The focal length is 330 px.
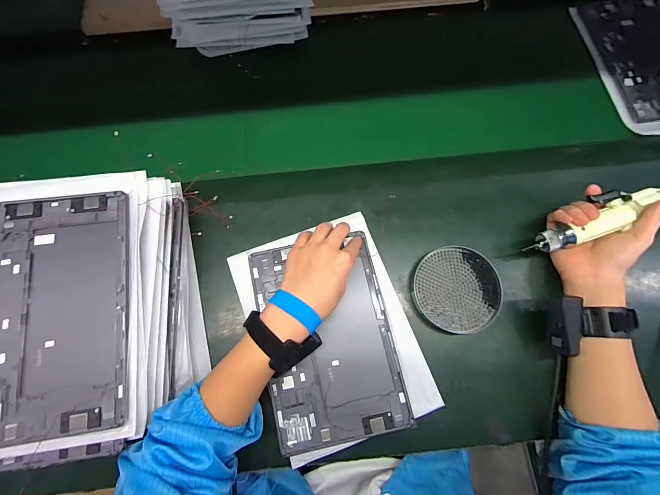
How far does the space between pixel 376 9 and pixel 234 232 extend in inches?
18.58

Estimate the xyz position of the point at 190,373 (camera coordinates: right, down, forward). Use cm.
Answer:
(-17.4, 15.7, 40.4)

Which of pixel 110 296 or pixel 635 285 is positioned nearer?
pixel 110 296

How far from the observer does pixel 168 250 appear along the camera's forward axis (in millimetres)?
401

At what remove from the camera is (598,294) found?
404mm

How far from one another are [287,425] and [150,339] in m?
0.193

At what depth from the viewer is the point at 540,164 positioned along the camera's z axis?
20.41 inches

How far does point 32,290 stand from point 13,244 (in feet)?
0.194

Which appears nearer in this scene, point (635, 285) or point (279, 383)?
point (279, 383)

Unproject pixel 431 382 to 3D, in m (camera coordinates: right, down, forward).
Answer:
(0.127, 0.172, 0.427)

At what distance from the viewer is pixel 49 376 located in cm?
32.8

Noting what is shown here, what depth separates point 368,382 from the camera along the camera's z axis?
424mm

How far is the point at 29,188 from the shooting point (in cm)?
37.2

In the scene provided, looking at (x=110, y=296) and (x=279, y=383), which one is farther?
(x=279, y=383)

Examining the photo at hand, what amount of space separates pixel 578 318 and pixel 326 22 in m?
0.601

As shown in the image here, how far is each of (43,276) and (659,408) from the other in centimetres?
74.3

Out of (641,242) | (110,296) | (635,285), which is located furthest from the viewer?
(635,285)

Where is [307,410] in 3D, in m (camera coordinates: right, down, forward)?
(-0.029, 0.202, 0.411)

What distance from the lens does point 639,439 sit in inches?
13.73

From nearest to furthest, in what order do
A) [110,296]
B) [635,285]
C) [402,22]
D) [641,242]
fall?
[110,296] → [641,242] → [635,285] → [402,22]

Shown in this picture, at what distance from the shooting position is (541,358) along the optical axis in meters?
0.433

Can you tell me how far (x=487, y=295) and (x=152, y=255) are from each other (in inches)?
16.94

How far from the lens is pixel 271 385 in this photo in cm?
41.7
